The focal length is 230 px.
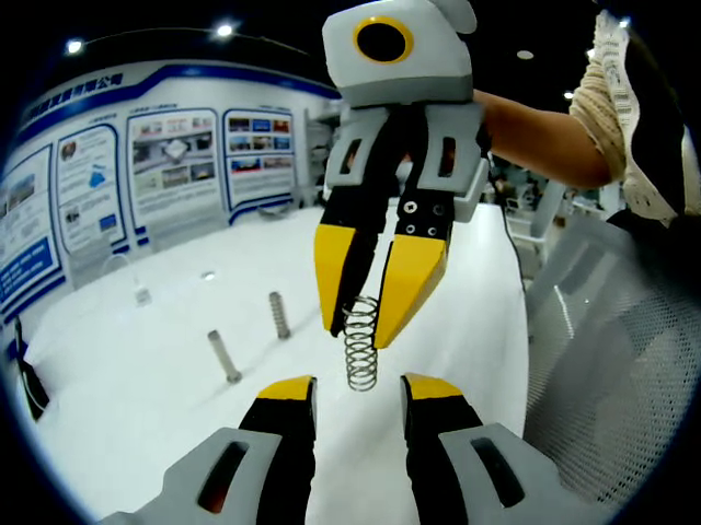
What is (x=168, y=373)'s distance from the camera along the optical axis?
182mm

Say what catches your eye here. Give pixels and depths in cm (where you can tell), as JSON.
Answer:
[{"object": "ribbed pin", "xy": [280, 314], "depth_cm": 24.2}, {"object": "bare pin", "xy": [225, 357], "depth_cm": 17.7}, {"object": "spring", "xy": [359, 357]}]

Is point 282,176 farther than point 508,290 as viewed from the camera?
Yes

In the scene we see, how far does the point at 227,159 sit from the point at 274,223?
1.53 metres

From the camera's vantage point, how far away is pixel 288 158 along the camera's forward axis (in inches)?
97.42

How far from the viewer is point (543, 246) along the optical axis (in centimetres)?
82.4

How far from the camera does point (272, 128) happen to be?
217.7cm

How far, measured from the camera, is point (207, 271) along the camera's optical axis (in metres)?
0.47

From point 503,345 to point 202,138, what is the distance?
2.47 m

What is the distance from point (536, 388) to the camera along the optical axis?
7.03 inches

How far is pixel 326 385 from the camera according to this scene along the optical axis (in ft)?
0.62

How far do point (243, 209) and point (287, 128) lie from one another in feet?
3.70

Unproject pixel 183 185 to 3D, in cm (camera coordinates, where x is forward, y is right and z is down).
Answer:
(157.8, -152.9, -74.7)

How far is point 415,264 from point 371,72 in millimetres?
97

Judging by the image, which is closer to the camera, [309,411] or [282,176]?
[309,411]

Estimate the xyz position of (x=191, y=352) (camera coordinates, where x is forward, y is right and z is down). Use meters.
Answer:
(0.221, -0.200, 0.104)

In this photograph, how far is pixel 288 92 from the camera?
7.108 ft

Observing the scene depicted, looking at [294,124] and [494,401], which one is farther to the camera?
[294,124]
